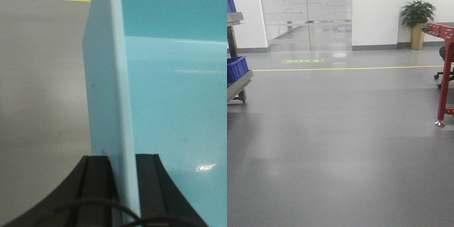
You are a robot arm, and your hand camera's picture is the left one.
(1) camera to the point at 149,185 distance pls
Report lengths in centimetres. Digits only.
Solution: 8
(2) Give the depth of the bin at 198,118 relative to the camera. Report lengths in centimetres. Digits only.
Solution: 19
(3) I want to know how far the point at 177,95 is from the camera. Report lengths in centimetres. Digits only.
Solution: 19
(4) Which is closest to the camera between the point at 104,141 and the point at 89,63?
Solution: point at 104,141
